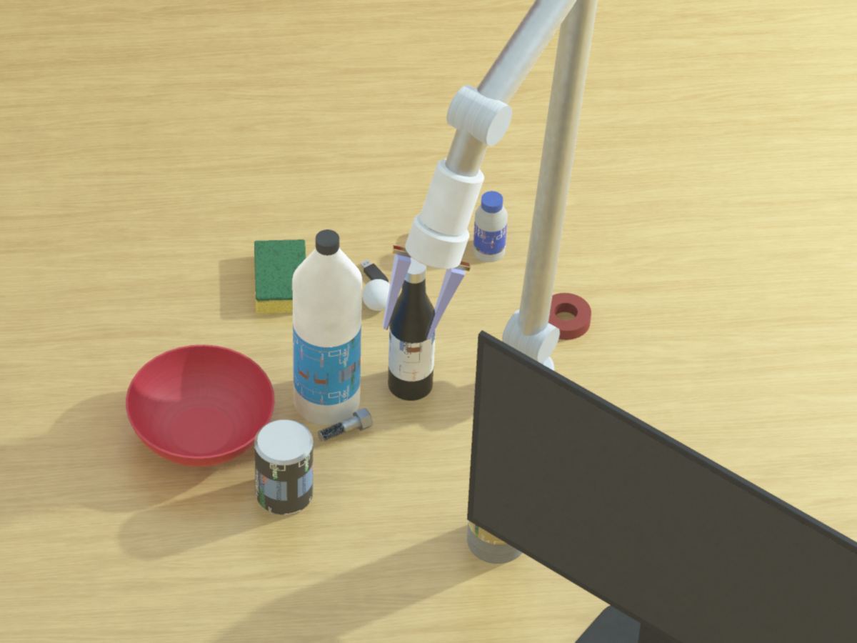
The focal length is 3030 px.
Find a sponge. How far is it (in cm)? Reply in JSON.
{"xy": [276, 273], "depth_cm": 410.7}
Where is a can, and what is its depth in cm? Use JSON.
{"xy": [283, 466], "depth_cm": 379.5}
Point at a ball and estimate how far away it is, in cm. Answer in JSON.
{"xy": [376, 294], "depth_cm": 408.0}
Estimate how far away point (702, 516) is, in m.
3.411
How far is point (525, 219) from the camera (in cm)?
423.3
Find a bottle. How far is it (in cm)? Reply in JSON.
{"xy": [326, 334], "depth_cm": 384.0}
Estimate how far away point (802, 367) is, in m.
4.065
